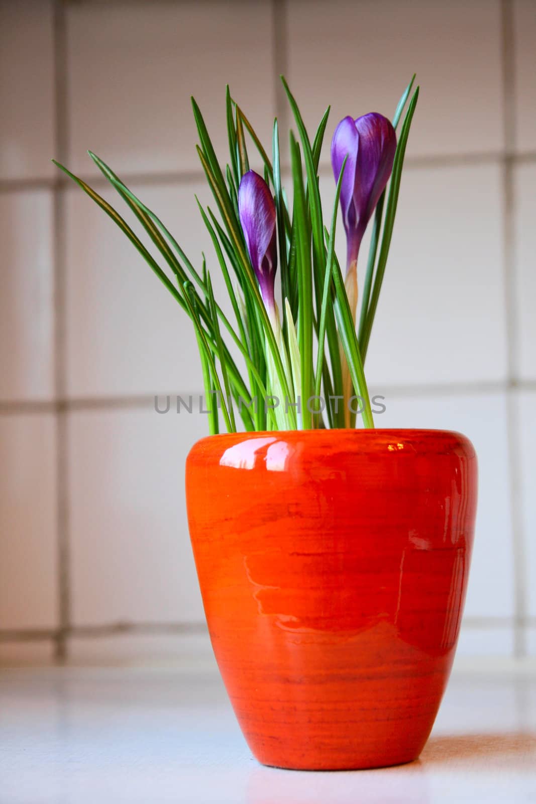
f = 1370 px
Edge to edge, the orange ceramic pot @ <333, 586> spans 0.09 metres.
Physically, the potted plant is about 0.24 metres in length.
The distance separating the orange ceramic pot @ <333, 586> and the potted plant @ <305, 467> is roughly 0.04 metres.
